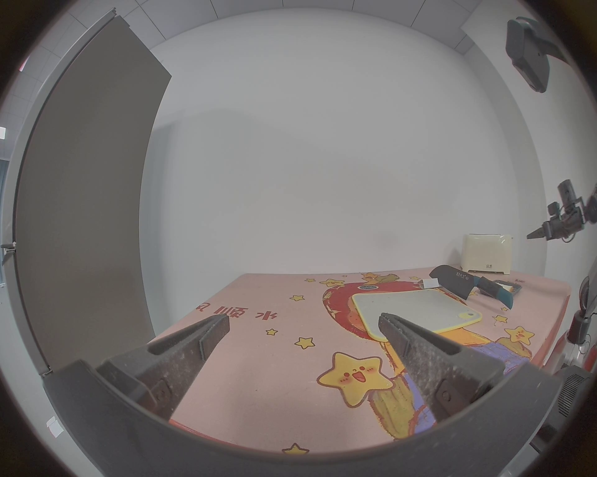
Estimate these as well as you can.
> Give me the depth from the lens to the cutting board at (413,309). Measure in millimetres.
287 mm.
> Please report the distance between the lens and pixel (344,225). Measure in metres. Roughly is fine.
0.63 m.
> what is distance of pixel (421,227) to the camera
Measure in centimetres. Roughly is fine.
63 cm.
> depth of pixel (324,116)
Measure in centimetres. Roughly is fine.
62 cm.
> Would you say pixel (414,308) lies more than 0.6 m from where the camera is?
No.
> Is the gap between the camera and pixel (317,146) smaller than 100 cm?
Yes.
